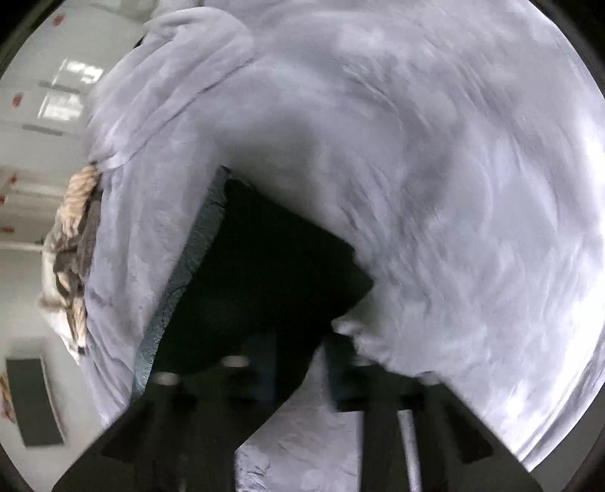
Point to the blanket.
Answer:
(434,170)

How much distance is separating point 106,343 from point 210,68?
53.3 cm

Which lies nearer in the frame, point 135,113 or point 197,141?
point 197,141

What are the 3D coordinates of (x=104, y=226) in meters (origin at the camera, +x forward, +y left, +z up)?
(0.386, 0.434, 0.070)

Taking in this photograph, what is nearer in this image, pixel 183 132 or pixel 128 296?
pixel 183 132

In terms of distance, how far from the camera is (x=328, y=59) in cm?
10.8

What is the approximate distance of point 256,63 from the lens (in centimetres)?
14.8

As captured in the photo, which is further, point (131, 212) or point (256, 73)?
point (131, 212)

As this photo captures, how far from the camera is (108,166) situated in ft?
1.312

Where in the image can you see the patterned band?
[181,280]

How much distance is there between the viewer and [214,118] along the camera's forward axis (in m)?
0.164

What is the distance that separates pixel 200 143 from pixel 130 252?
18.4 cm

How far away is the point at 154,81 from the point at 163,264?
0.310 meters

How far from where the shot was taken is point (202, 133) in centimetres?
17.0

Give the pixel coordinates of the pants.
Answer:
[264, 287]

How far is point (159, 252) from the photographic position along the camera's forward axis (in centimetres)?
19.7

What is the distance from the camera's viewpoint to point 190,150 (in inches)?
7.02

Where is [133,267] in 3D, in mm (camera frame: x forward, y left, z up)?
(241, 207, -13)

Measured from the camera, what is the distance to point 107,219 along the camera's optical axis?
14.60 inches

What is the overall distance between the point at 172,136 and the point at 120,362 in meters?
0.382
